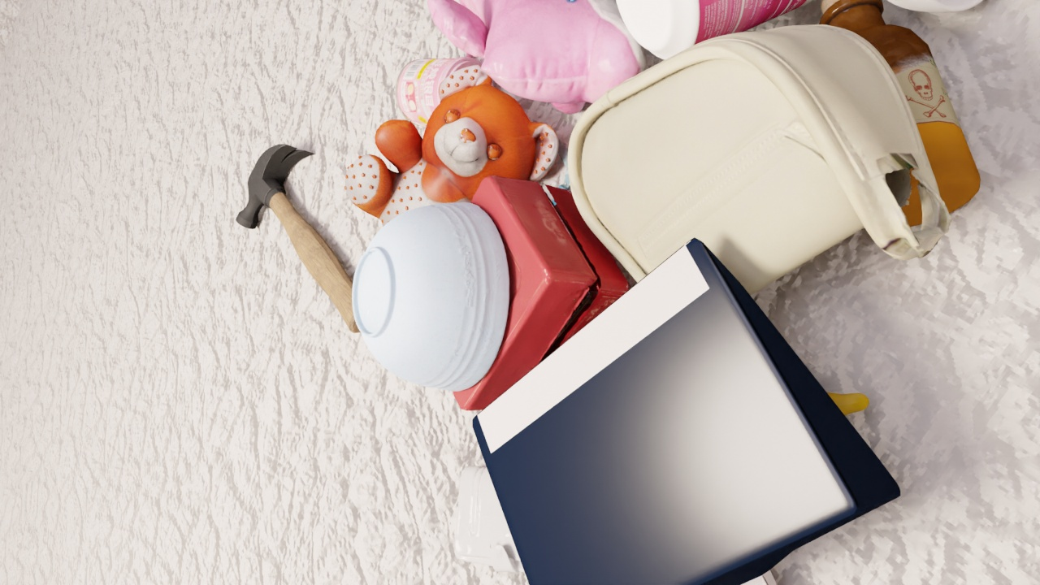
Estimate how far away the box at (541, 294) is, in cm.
59.4
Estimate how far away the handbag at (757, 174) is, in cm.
47.2
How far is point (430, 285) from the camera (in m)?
0.531
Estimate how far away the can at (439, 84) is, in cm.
72.7
